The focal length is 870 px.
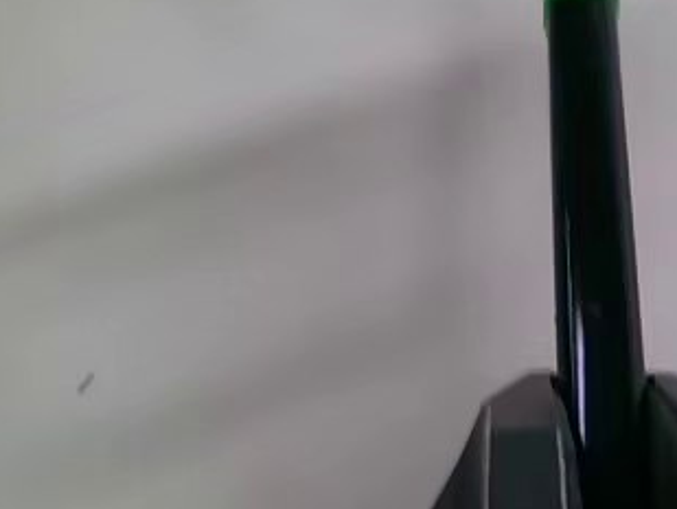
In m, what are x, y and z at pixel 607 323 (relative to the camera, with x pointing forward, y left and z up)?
(0.089, -0.029, -0.007)

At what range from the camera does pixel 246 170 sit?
19.8 centimetres

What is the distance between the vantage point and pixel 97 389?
0.173 meters

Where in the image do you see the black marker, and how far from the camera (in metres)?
(592,251), 0.092 metres

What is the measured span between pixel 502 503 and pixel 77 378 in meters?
0.126

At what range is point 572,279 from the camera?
9.2cm

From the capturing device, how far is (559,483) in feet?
0.219

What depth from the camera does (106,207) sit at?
19.1 centimetres

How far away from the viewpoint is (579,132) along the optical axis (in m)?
0.099

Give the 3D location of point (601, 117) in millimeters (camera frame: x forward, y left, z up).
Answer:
(99, -30, 16)

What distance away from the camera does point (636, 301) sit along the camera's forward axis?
91 mm

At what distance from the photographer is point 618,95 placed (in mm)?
101
